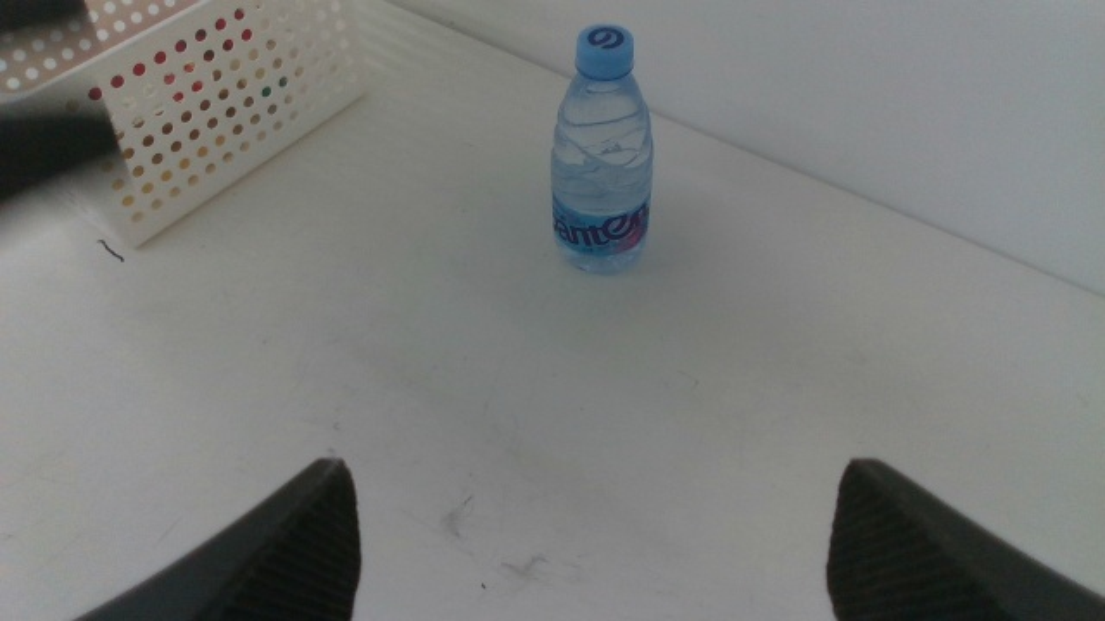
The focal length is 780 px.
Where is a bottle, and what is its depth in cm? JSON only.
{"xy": [603, 157], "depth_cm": 46.2}
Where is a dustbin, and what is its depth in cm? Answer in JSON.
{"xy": [209, 87], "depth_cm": 53.9}
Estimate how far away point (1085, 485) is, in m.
0.454
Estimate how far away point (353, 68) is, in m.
0.652
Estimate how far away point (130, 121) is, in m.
0.502
